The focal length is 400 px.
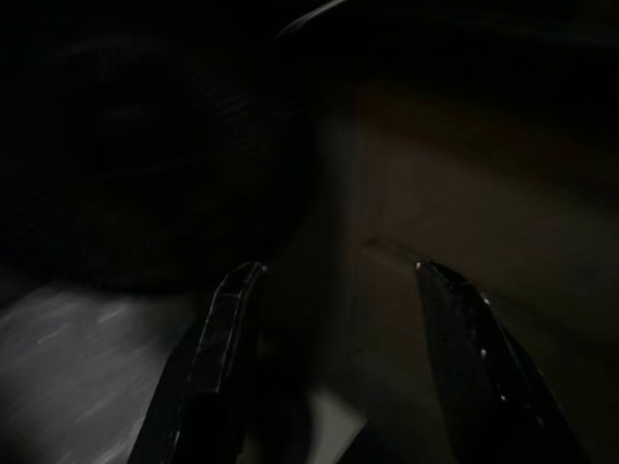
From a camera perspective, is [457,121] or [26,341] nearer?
[457,121]

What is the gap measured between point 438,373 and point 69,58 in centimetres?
33.8

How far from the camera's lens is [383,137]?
359mm

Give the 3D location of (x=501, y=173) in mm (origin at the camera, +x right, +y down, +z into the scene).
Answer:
(146, -44, 305)

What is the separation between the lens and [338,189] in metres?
0.435

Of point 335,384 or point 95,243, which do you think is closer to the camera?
point 95,243

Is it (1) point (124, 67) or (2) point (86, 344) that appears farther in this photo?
(2) point (86, 344)

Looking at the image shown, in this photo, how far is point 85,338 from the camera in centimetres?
52.1

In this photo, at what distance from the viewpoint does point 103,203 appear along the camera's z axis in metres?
0.354

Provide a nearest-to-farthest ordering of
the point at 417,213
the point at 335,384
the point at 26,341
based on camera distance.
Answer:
the point at 417,213 < the point at 26,341 < the point at 335,384

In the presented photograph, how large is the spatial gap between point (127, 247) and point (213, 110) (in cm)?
16.4

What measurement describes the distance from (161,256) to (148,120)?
0.146 m

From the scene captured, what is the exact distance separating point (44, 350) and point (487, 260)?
21.46 inches

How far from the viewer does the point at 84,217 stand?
35.5cm

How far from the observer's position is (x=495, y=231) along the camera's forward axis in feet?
1.109

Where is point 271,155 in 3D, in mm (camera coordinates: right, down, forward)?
(-41, -73, 380)

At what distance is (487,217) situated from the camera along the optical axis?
335 mm

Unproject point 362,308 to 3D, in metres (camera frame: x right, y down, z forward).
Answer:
(0.066, 0.107, 0.535)

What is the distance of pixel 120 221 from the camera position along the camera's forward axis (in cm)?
37.0

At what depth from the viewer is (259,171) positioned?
1.271 ft

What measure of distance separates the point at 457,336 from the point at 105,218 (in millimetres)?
362

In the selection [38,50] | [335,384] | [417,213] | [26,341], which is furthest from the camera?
[335,384]

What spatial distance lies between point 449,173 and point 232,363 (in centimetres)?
30.3
